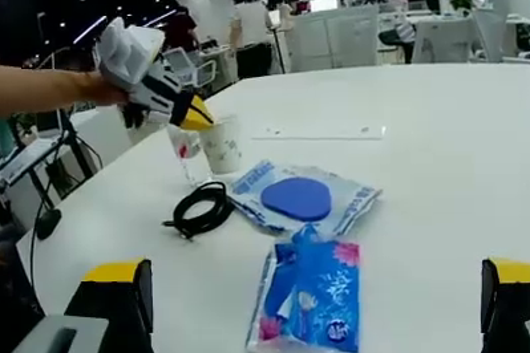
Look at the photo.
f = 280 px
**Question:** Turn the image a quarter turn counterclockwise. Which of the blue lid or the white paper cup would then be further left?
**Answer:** the white paper cup

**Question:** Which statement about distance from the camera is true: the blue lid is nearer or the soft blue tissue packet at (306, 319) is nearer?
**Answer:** the soft blue tissue packet is nearer

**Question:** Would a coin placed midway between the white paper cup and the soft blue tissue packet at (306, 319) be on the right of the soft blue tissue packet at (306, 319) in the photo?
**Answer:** no

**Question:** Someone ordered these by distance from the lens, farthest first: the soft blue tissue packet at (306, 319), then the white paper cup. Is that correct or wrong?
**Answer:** wrong

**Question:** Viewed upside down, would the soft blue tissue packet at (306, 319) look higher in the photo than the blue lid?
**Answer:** yes

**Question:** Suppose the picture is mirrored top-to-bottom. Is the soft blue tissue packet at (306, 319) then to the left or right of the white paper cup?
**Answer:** right

